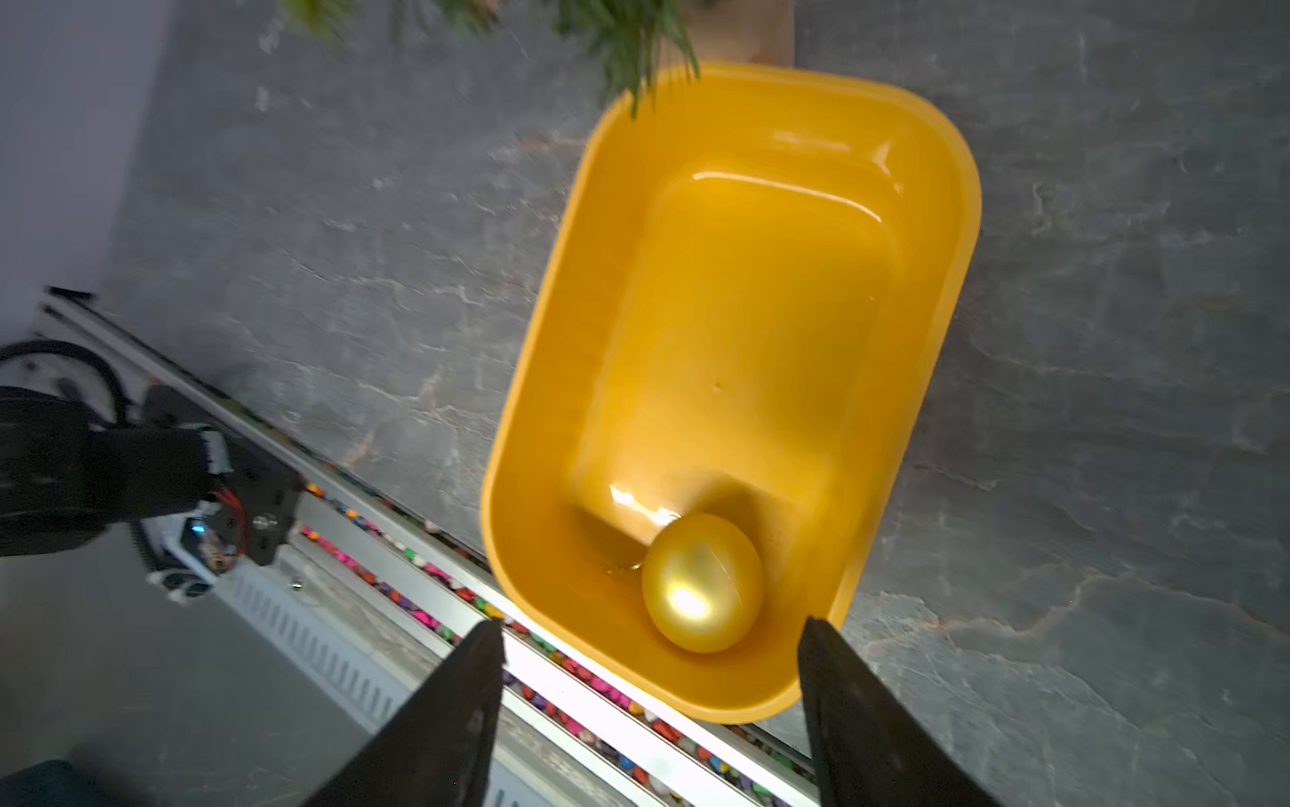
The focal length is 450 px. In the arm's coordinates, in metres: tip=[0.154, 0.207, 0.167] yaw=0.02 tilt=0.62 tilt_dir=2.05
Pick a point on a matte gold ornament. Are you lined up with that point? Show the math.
Matte gold ornament: at (701, 584)
Going straight down, the gripper lands at: (730, 533)
Gap right in the picture: about -0.011 m
Gap up in the picture: about -0.020 m
Picture right, in the arm's axes = (cos(yaw), sin(yaw)) = (cos(0.02), sin(0.02)) = (1.000, 0.020)
Picture up, in the arm's axes = (-sin(yaw), cos(yaw)) = (-0.020, 1.000)
Move = gap right * picture right + gap up * picture up = -0.011 * (1.000, 0.020) + (-0.020) * (-0.020, 1.000) = (-0.011, -0.020) m
Target = tip + move = (0.154, 0.207) + (-0.011, -0.020) = (0.143, 0.187) m
Length of the move = sqrt((-0.011)^2 + (-0.020)^2) = 0.023 m
Lined up (within 0.02 m)? 0.023 >= 0.02, so no
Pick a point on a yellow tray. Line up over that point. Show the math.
Yellow tray: at (529, 390)
Going straight down, the gripper lands at: (730, 533)
Gap right in the picture: about -0.094 m
Gap up in the picture: about 0.062 m
Picture right, in the arm's axes = (cos(yaw), sin(yaw)) = (cos(0.02), sin(0.02)) = (1.000, 0.020)
Picture up, in the arm's axes = (-sin(yaw), cos(yaw)) = (-0.020, 1.000)
Move = gap right * picture right + gap up * picture up = -0.094 * (1.000, 0.020) + 0.062 * (-0.020, 1.000) = (-0.095, 0.060) m
Target = tip + move = (0.154, 0.207) + (-0.095, 0.060) = (0.059, 0.267) m
Length of the move = sqrt((-0.095)^2 + 0.060^2) = 0.112 m
Lined up before moving (within 0.02 m)? 0.112 >= 0.02, so no
